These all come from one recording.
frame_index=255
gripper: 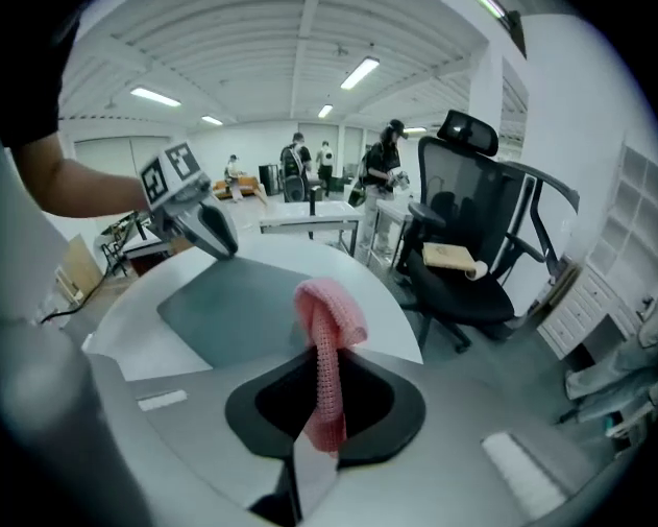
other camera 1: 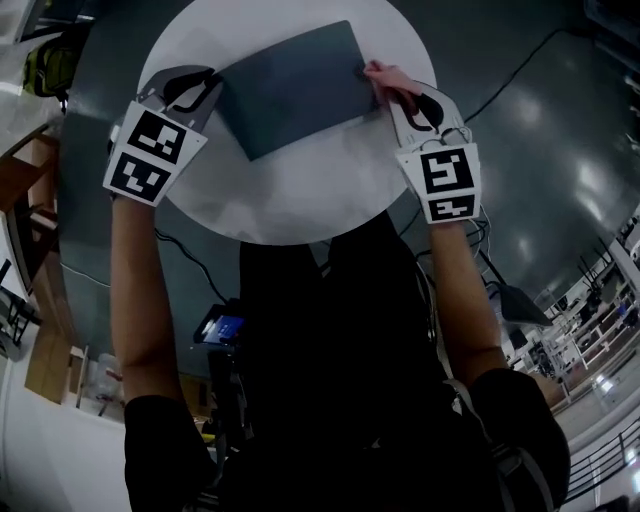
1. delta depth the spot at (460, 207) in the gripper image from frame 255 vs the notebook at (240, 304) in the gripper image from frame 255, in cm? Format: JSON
{"result_cm": 53}
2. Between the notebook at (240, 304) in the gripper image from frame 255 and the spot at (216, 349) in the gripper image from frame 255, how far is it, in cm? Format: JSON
{"result_cm": 6}
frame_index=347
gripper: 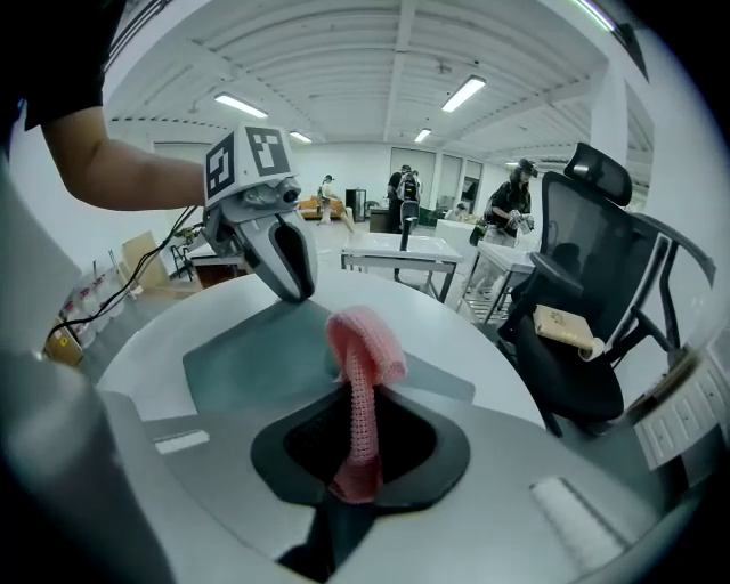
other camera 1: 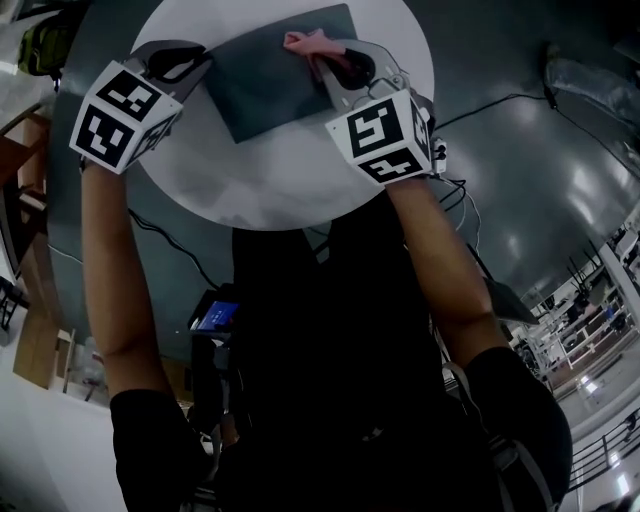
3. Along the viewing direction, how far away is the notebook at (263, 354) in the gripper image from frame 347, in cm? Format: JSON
{"result_cm": 14}
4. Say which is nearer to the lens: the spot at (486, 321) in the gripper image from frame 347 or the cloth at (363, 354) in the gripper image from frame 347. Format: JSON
{"result": "cloth at (363, 354) in the gripper image from frame 347"}
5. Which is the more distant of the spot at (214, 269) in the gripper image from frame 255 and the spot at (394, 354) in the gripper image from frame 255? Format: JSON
{"result": "spot at (214, 269) in the gripper image from frame 255"}
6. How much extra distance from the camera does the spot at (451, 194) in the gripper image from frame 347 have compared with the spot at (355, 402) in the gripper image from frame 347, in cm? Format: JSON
{"result_cm": 538}
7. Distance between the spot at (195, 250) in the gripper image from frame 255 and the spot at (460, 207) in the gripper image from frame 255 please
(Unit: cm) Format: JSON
{"result_cm": 113}
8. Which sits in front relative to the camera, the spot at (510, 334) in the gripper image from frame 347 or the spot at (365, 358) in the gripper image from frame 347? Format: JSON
{"result": "spot at (365, 358) in the gripper image from frame 347"}
